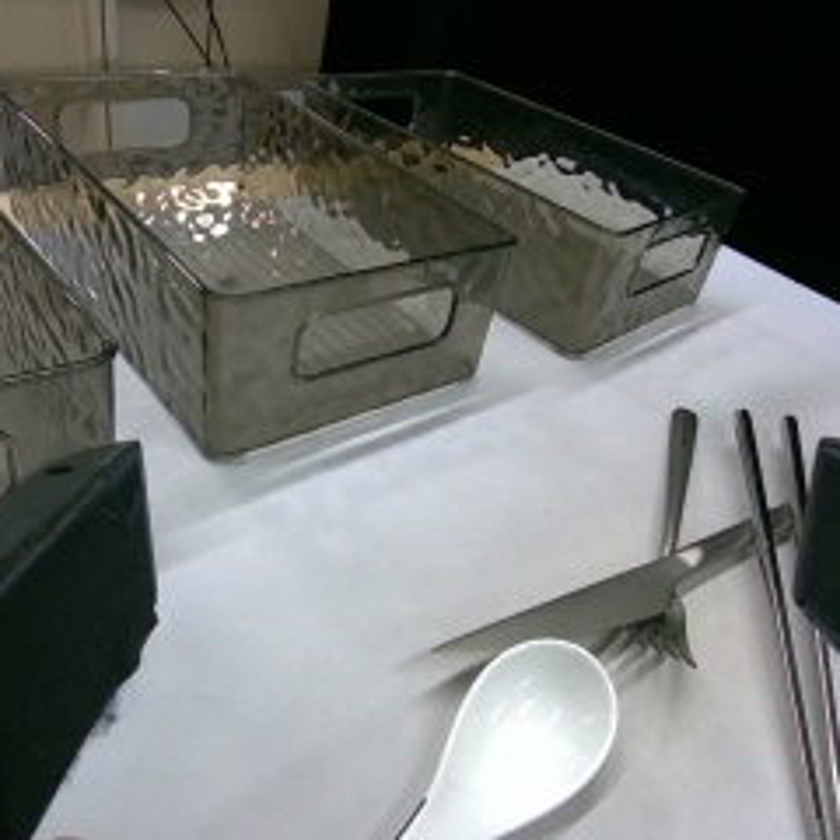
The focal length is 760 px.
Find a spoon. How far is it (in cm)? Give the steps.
Position in the image: (533, 733)
Endpoints: (456, 725), (582, 785)
Size in the image = sqrt((582 - 456)^2 + (785 - 725)^2) = 140 px
True size: about 4.1 cm
Distance from the camera = focal length * true size / size in the image = 760 * 4.1 / 140 = 22.3 cm
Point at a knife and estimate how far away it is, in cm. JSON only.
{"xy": [631, 596], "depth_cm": 28.6}
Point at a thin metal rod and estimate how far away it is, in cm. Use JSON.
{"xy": [743, 414], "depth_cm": 40.2}
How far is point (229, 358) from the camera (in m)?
0.278
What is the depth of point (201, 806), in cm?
20.2
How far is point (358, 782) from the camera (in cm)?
21.5
